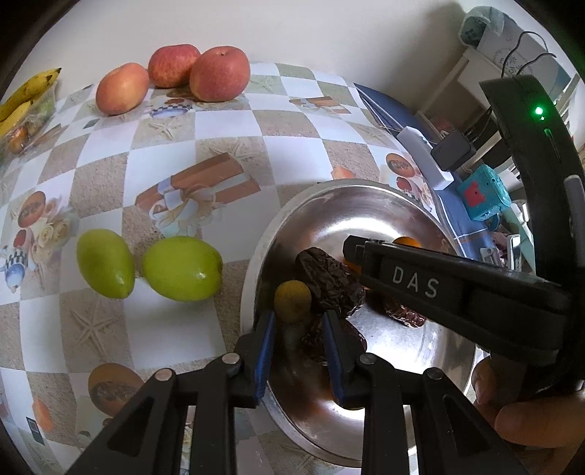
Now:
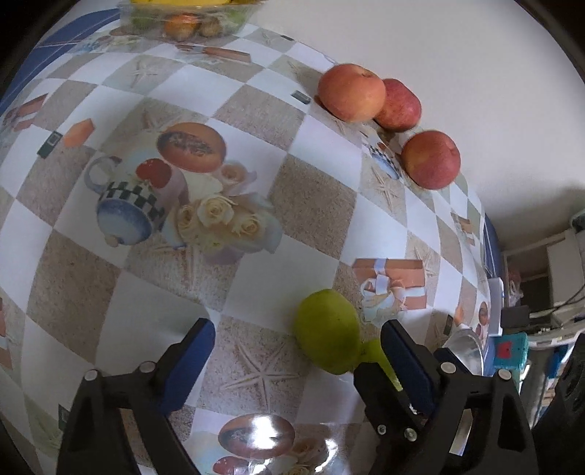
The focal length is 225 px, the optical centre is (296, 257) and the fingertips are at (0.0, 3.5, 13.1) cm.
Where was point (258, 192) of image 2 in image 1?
[64, 205]
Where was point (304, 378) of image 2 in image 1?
[123, 319]
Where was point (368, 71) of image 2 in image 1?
[119, 68]
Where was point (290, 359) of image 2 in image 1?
[105, 305]
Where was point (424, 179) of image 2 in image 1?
[214, 94]
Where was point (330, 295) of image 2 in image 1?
[88, 233]
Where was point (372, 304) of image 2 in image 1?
[169, 221]
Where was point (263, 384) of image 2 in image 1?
[95, 335]
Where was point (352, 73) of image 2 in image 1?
[105, 81]
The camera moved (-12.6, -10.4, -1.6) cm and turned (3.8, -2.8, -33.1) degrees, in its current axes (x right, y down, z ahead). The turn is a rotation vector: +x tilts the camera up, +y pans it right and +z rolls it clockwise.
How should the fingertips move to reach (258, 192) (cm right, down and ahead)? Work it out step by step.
Match in image 1: (64, 205)
Lens distortion: too large to triangulate
Depth by eye: about 14.9 cm
Right of the camera: about -2.6 cm
Down from the camera: about -4.5 cm
Offset = (right, down, depth) - fingertips = (-2.6, -4.5, 14.9) - (0.0, 3.5, 13.1) = (-2.6, -8.0, 1.8) cm
Would the fingertips close on that exact spot? no
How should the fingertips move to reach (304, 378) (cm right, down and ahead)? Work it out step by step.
Match in image 1: (123, 319)
Lens distortion: too large to triangulate
Depth by eye: about 13.8 cm
Right of the camera: about 0.5 cm
Down from the camera: about 8.3 cm
Offset = (right, down, depth) - fingertips = (0.5, 8.3, 13.8) - (0.0, 3.5, 13.1) = (0.5, 4.8, 0.7) cm
Would the fingertips close on that exact spot? no
